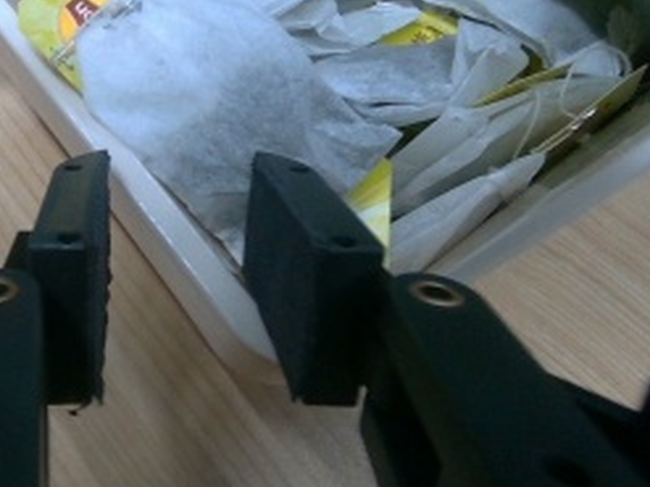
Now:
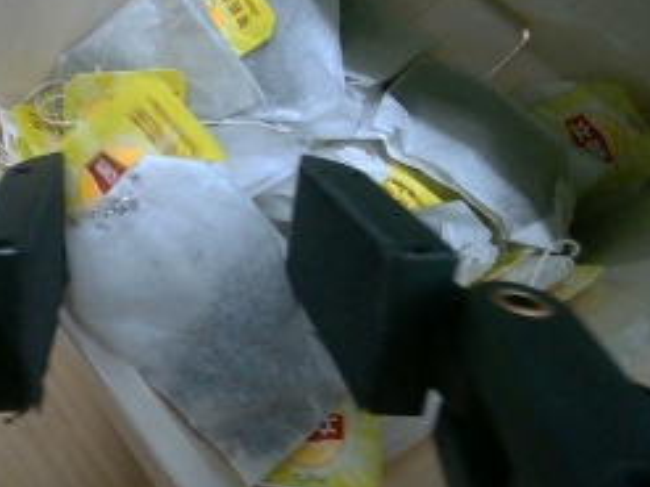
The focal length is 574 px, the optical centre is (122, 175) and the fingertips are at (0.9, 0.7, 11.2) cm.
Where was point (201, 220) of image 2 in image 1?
[205, 20]
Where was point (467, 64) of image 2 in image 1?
out of view
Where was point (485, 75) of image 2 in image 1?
out of view
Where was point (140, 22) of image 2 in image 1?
out of view
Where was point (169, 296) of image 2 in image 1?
[173, 91]
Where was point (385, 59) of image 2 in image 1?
out of view
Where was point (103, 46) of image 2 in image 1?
out of view
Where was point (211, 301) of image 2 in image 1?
[214, 97]
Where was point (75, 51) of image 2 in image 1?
out of view
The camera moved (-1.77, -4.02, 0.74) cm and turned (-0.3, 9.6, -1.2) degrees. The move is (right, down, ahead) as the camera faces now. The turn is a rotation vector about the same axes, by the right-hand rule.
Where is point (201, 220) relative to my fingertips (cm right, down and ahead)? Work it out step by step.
Same point in image 1: (205, 20)
Lens distortion: small
Corrected for the turn = (205, 20) rotated by (0.3, -9.6, 1.2) degrees = (112, 19)
Disparity in y = 19 - 220 = -201 px
Pixels from centre = 19 - 175 = -156 px
Depth = (focal length * move down - pixels from centre * move ahead) / disparity = (574 * (-4.02) - (-156) * 0.74) / (-201) = (-2307.48 - (-115.44)) / (-201) = -2192.04 / (-201) = 10.9 cm
Right of the camera = (x - centre x) * depth / focal length = (201 - 122) * 10.9 / 574 = 1.5 cm
Down from the camera = (y - centre y) * depth / focal length = (220 - 175) * 10.9 / 574 = 0.9 cm
Offset = (right, down, depth) - fingertips = (1.5, 0.9, 10.9) - (0.9, 0.7, 11.2) = (0.6, 0.2, -0.3) cm
Between the fingers? yes
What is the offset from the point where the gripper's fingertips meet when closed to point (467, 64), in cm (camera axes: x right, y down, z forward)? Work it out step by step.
Same point in image 1: out of view, so can't triangulate
Estimated depth: about 17.4 cm
Right of the camera = (x - centre x) * depth / focal length = (467 - 122) * 17.4 / 574 = 10.5 cm
Down from the camera = (y - centre y) * depth / focal length = (64 - 175) * 17.4 / 574 = -3.4 cm
Offset = (right, down, depth) - fingertips = (10.5, -3.4, 17.4) - (0.9, 0.7, 11.2) = (9.6, -4.1, 6.2) cm
Between the fingers? no
